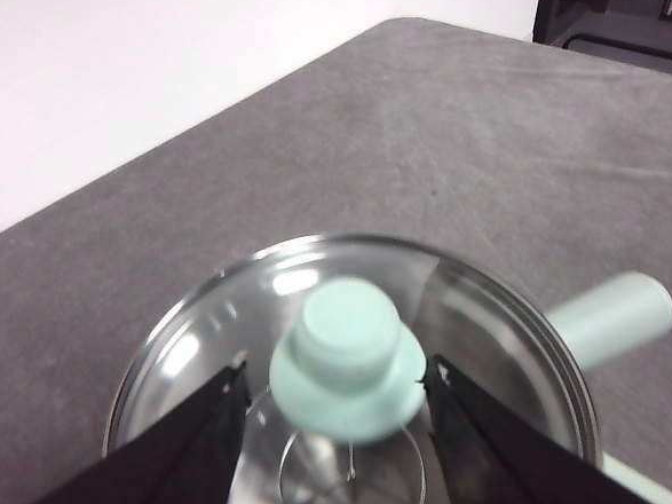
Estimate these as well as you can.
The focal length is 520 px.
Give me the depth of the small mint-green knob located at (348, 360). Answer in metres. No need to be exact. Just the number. 0.14
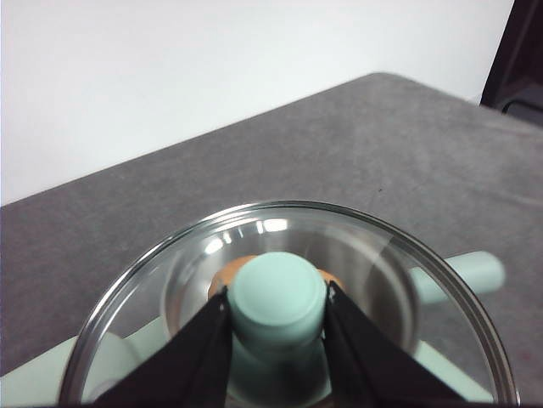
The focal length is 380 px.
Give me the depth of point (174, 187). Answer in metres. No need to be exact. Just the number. 0.54
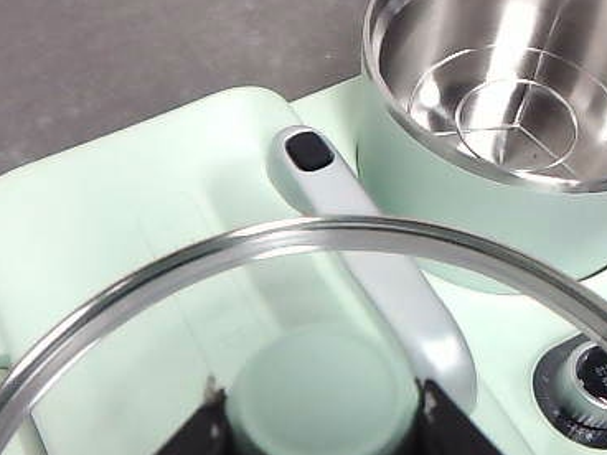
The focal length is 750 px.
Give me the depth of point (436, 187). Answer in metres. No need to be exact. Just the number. 0.31
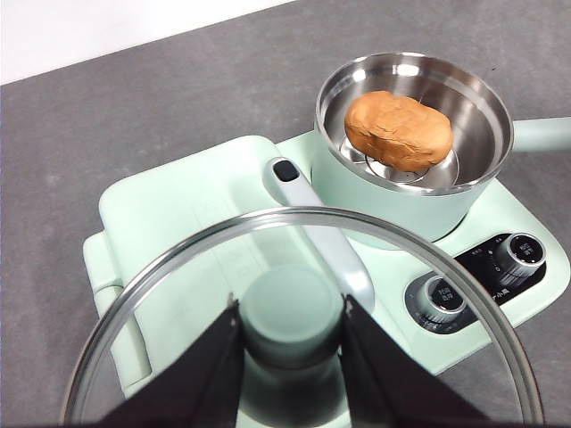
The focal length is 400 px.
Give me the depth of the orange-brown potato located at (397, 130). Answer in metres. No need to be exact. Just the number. 0.33
